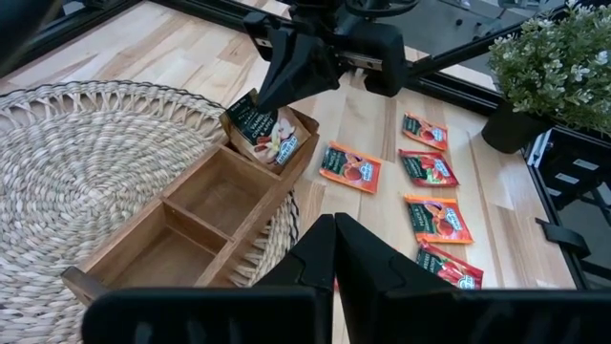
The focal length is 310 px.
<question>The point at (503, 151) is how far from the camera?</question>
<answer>511 millimeters.</answer>
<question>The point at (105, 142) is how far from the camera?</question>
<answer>327 millimeters.</answer>
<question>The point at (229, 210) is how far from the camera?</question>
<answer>299 millimeters.</answer>
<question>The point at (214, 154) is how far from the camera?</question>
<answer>289 millimeters.</answer>
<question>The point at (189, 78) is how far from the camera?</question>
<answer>439 millimeters.</answer>
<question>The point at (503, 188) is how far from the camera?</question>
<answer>451 millimeters.</answer>
